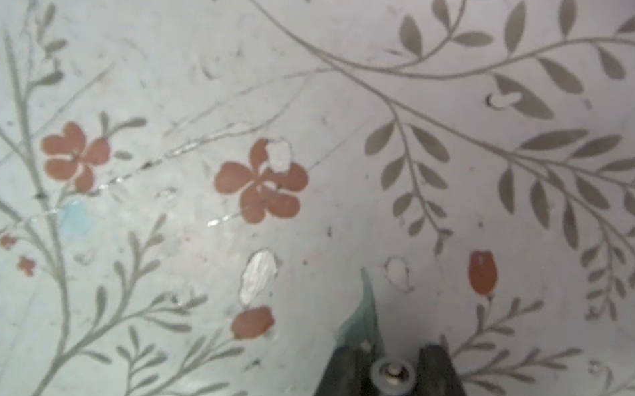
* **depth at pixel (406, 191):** 0.089 m.
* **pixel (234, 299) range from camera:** 0.102 m.
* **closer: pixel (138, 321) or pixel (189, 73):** Pixel (189, 73).
